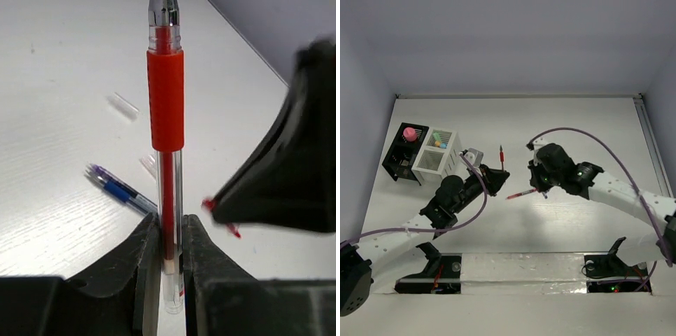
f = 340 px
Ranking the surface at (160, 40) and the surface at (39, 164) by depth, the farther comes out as the surface at (39, 164).
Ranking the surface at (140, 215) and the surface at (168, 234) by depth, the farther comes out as the surface at (140, 215).
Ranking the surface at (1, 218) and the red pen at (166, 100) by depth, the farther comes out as the surface at (1, 218).
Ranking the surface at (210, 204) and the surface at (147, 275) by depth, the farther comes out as the surface at (210, 204).
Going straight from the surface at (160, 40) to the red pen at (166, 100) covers 1.6 centimeters.
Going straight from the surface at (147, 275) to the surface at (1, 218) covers 25.6 centimeters.
